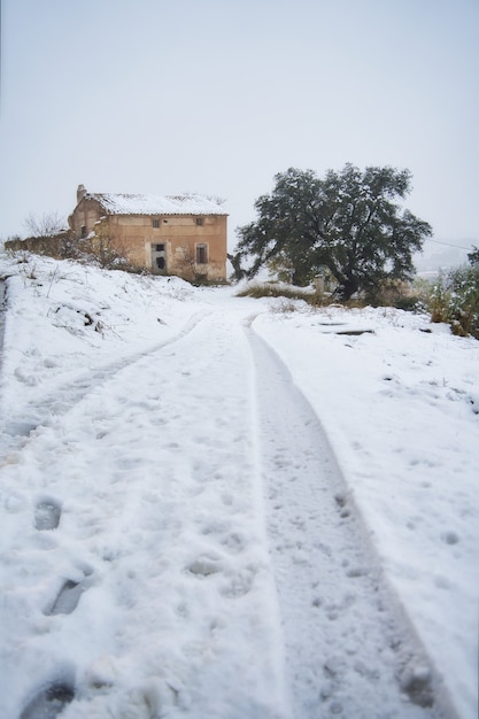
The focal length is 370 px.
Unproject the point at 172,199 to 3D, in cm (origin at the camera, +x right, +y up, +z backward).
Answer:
(-522, 1255, -2917)

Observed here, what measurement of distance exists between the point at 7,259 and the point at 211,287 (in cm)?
1759

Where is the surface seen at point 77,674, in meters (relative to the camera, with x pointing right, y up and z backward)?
(-0.61, -1.19, -1.40)

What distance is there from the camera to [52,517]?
7.29 ft

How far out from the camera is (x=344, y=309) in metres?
13.0

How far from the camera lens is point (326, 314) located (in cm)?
1091

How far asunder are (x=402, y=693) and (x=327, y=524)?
2.89 feet

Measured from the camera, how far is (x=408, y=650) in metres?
1.47

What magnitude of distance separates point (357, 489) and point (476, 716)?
122cm

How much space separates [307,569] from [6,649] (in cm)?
132

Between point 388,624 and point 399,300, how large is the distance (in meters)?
18.2

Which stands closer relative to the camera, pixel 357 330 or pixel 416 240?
pixel 357 330

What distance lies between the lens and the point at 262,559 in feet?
6.13

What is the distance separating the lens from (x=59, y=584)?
1758mm

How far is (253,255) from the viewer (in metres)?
24.1

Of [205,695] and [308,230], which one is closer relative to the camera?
[205,695]

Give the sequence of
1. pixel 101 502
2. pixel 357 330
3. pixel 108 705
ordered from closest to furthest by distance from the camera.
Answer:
1. pixel 108 705
2. pixel 101 502
3. pixel 357 330

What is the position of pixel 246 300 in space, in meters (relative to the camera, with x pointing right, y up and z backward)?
(0.36, 3.10, -19.53)

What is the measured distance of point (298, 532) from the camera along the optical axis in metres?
2.12

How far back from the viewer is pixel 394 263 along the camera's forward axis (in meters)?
18.8

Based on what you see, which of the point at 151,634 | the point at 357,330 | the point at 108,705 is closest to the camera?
the point at 108,705

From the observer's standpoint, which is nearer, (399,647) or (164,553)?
(399,647)

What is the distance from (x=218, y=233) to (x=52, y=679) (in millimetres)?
28280
